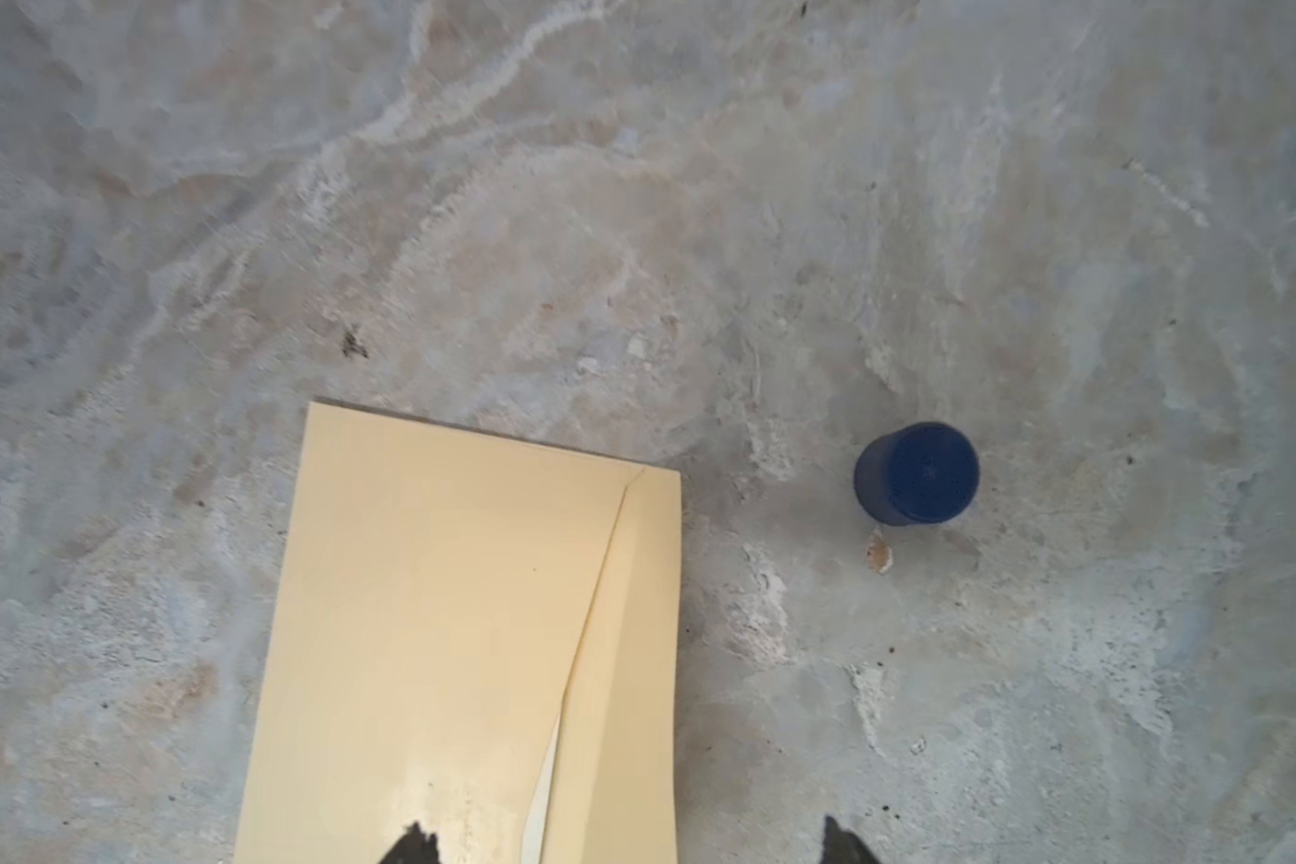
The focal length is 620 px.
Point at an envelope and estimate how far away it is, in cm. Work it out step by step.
Location: (469, 670)
Endpoints: (257, 712), (671, 779)
Apparent span = √((671 − 257)² + (779 − 712)²) = 419 px
Real span ≈ 13.3 cm
Distance = focal length × real span ÷ apparent span = 620 × 13.3 ÷ 419 = 19.7 cm
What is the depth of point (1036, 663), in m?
0.180
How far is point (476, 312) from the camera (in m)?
0.197
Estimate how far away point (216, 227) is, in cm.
20.6
